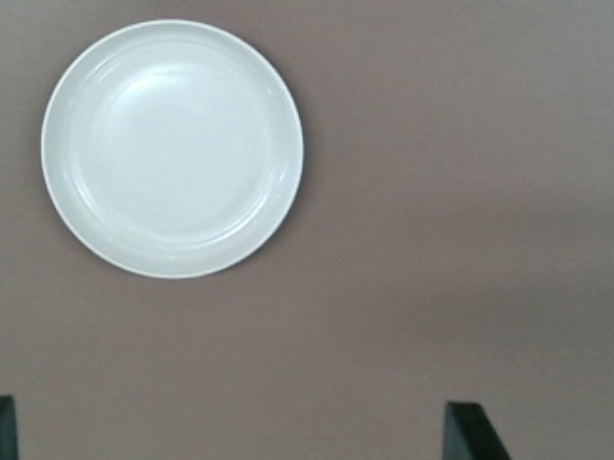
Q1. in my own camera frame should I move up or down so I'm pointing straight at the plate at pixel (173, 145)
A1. Up from the camera's view.

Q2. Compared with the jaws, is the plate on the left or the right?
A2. The answer is left.

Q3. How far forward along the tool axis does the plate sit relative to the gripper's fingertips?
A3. Approximately 416 mm.

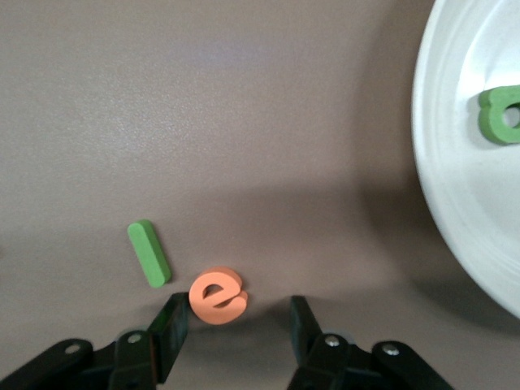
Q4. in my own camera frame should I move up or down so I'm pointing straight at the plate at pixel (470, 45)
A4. Up from the camera's view.

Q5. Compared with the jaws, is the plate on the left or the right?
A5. The answer is right.

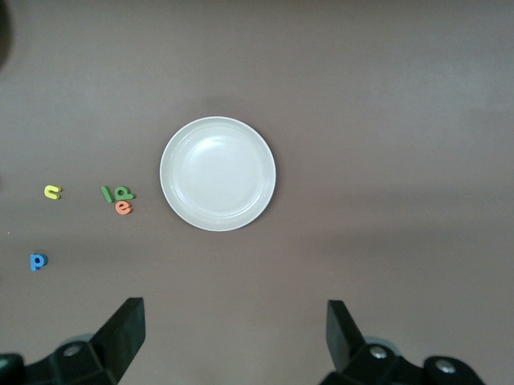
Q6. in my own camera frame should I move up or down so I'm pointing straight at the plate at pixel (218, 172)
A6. Up from the camera's view.

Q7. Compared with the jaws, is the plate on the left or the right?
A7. The answer is left.

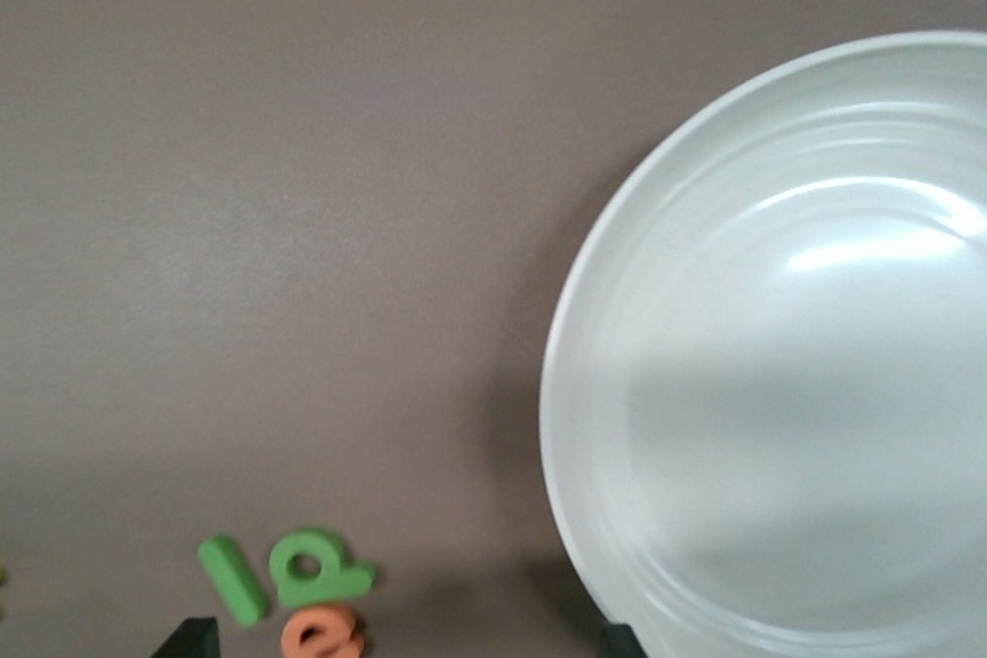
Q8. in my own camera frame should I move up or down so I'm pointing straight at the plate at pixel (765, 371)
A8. Up from the camera's view.

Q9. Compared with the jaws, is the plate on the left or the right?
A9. The answer is right.

